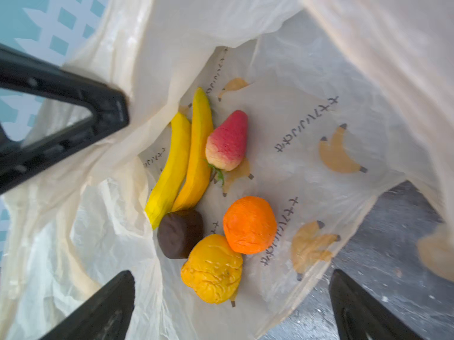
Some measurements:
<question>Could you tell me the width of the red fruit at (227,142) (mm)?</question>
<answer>approximately 47 millimetres</answer>
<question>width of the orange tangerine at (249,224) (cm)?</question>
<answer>approximately 5.8 centimetres</answer>
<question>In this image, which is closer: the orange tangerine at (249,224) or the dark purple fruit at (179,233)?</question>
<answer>the orange tangerine</answer>
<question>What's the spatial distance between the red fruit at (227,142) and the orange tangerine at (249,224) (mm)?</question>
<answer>approximately 88 millimetres</answer>
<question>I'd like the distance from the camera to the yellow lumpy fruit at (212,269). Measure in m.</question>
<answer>approximately 0.208 metres</answer>
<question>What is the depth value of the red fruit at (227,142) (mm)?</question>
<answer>approximately 228 millimetres</answer>
